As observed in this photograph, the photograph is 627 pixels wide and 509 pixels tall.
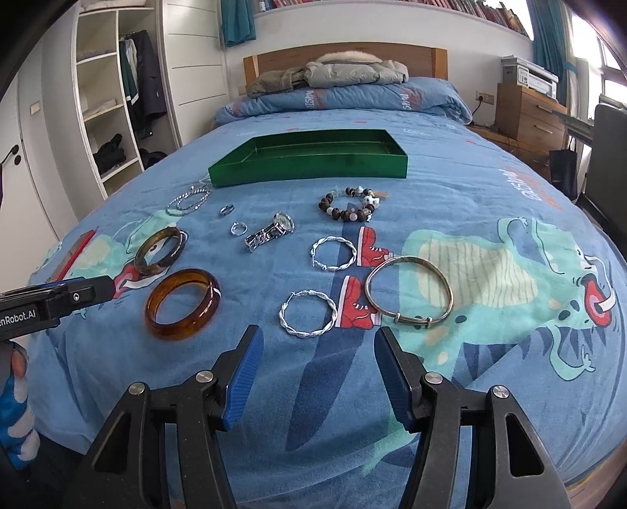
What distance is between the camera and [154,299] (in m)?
0.182

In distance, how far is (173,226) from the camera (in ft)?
0.893

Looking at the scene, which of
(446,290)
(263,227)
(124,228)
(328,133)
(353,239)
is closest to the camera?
(446,290)

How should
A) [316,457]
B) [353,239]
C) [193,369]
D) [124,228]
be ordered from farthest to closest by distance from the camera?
1. [124,228]
2. [353,239]
3. [193,369]
4. [316,457]

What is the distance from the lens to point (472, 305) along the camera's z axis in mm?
147

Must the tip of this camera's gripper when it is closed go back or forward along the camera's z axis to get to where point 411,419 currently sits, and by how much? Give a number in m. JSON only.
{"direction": "back", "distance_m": 0.068}

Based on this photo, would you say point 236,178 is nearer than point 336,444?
No

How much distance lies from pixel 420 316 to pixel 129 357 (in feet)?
0.787

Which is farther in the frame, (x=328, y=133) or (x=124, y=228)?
(x=328, y=133)

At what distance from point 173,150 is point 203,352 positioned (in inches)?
68.26

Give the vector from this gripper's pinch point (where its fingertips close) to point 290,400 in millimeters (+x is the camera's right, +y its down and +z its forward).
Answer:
(-17, 39, -8)

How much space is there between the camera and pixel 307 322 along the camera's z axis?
160 millimetres

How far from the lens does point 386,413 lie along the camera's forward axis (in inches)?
4.43

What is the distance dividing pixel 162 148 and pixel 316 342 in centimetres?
183.4

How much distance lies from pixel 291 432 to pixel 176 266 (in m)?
0.203

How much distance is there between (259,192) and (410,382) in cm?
29.8

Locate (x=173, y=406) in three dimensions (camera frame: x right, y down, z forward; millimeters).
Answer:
(-49, 47, 60)

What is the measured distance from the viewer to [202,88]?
1.288m

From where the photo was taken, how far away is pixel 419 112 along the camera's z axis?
42.25 inches

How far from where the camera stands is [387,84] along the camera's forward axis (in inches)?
41.11

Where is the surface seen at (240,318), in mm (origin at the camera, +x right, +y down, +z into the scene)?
(-58, 38, 168)

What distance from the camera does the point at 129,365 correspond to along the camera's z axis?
14.6cm

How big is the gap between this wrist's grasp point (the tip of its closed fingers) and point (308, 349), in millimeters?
24

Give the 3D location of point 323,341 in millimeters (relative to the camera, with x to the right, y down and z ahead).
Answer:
(3, 47, 149)

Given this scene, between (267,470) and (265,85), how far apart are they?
62.90 inches

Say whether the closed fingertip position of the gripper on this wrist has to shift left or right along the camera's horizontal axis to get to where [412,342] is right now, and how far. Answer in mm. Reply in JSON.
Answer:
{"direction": "right", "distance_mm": 59}

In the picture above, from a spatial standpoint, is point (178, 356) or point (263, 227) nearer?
point (178, 356)
